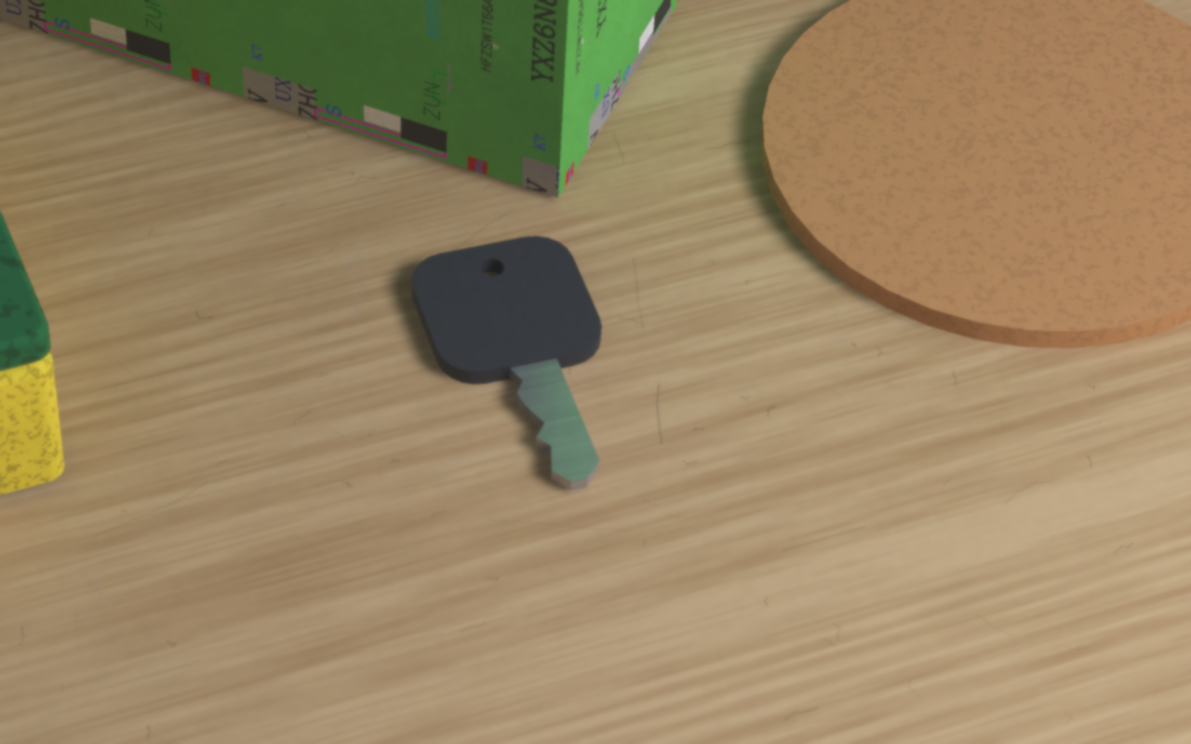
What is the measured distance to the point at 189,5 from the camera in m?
0.544

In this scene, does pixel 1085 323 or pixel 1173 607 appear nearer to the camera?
pixel 1173 607

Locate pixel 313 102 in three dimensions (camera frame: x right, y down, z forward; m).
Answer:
(-0.047, -0.045, 0.548)

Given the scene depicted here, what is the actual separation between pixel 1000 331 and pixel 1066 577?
49 millimetres

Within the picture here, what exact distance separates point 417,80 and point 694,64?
56 millimetres

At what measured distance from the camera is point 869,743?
469 mm

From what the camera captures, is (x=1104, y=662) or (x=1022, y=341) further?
(x=1022, y=341)

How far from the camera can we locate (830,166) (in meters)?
0.544

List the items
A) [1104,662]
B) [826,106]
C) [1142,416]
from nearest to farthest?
[1104,662] → [1142,416] → [826,106]

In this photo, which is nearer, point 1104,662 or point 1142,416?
point 1104,662

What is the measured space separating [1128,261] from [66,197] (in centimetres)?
17.4

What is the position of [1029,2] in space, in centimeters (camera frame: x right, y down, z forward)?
(7.6, -6.5, 57.5)

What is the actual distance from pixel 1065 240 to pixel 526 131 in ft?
0.295

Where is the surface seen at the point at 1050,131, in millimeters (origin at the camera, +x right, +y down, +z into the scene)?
(77, -41, 553)

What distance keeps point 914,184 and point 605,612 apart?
10.3cm

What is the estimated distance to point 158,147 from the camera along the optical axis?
1.791 feet

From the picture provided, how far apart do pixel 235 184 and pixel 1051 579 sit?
0.151 m

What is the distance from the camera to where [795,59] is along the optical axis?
56.2cm

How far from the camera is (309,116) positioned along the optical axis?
1.808 feet

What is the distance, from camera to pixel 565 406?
50.7cm

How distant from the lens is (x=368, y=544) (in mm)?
490

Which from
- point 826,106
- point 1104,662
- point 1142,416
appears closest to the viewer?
point 1104,662

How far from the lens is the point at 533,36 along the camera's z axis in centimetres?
51.8
